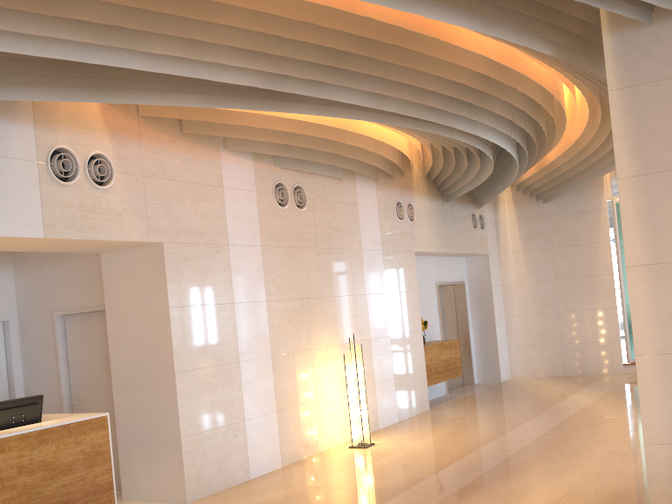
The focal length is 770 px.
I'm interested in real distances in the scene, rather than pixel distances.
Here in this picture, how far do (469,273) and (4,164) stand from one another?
11019mm

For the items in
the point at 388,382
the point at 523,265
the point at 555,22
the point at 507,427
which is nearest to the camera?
the point at 555,22

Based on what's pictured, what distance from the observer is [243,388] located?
27.8 ft

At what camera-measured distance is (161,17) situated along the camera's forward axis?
5145 millimetres

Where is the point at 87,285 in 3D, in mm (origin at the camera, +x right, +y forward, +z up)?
(-2742, 8572, -378)

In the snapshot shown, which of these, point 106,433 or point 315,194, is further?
point 315,194

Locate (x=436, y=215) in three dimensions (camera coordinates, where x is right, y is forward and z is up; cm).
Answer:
(177, 1358, 64)

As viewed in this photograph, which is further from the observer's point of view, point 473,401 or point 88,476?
point 473,401

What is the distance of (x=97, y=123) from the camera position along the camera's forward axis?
7.20 m

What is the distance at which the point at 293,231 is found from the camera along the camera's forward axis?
31.9 ft

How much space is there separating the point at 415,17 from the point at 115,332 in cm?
437

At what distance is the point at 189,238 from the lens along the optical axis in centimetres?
805

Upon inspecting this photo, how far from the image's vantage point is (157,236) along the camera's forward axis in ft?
25.1

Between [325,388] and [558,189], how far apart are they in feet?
22.5

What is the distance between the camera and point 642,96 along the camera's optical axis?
537cm

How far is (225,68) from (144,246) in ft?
8.89

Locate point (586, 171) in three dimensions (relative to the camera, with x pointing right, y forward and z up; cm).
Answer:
(416, 1283, 133)

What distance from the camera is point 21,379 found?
29.9ft

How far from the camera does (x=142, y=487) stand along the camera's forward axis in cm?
784

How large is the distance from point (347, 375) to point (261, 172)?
276 centimetres

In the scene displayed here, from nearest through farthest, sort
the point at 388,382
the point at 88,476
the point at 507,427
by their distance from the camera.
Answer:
the point at 88,476 → the point at 507,427 → the point at 388,382

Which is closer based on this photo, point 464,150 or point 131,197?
point 131,197

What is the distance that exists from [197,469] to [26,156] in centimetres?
342
